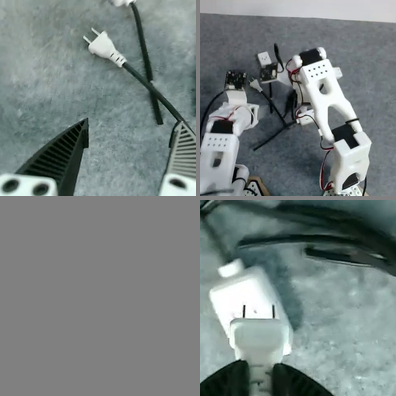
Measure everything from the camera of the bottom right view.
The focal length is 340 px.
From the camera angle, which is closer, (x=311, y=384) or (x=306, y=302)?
(x=311, y=384)

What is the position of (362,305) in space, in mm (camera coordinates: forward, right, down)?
(196, 36, 4)

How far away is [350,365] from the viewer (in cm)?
21.2

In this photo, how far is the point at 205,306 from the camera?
0.20 m

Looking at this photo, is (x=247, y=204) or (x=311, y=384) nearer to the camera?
(x=311, y=384)

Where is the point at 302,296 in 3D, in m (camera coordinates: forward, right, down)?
(0.193, 0.002, -0.001)

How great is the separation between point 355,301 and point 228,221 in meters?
0.08

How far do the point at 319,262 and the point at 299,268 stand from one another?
12 millimetres

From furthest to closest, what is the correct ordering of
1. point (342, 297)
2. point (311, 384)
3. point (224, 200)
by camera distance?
point (342, 297) > point (224, 200) > point (311, 384)

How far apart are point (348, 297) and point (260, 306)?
51mm

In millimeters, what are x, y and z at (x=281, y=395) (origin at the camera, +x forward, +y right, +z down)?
(113, -5, 32)

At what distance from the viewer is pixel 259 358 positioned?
0.410 feet

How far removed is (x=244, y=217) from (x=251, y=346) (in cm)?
7.7

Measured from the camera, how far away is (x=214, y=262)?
18.5cm

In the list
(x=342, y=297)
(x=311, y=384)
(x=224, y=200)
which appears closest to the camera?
(x=311, y=384)

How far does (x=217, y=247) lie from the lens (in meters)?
0.18

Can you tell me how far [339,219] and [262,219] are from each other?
0.04 meters

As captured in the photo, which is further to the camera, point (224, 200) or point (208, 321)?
point (208, 321)

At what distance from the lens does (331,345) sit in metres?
0.21

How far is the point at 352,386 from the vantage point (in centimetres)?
21.8

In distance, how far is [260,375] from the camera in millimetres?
122

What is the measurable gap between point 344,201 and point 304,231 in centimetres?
2.5

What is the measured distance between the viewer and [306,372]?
21.3 centimetres
